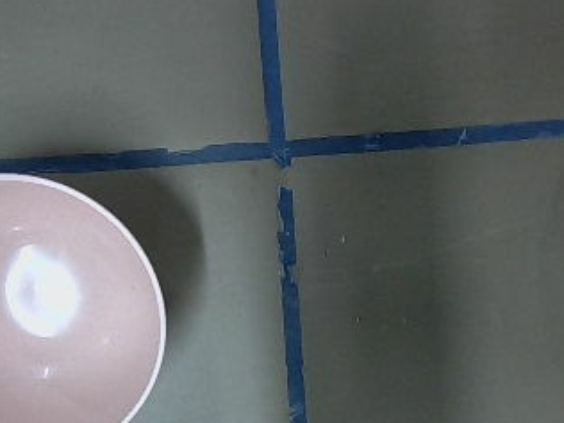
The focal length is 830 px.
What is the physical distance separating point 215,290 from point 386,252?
0.101m

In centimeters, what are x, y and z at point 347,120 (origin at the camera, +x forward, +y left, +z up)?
(46.6, -3.6, 5.1)

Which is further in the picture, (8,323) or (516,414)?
(516,414)

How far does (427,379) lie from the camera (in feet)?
1.595

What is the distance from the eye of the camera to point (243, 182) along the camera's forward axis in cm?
46.8

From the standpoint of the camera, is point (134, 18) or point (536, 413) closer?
point (134, 18)

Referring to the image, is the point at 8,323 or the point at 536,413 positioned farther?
the point at 536,413

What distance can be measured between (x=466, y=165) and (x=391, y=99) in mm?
57

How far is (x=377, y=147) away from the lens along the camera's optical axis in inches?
18.45

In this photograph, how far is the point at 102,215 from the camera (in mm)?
393

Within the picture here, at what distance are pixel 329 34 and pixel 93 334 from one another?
212 mm

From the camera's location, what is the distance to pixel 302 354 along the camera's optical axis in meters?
0.481

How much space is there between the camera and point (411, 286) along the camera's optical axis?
47.9 cm

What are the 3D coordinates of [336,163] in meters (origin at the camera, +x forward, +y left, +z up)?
(0.469, -0.031, 0.027)

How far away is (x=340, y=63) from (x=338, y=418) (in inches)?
8.13

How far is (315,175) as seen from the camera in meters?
0.469

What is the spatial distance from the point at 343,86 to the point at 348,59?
0.015 metres

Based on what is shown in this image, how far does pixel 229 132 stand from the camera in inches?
18.27

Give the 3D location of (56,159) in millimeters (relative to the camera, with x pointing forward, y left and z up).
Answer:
(461, 125, 28)

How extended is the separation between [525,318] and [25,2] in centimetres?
33.2

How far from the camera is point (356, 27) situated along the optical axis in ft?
1.511
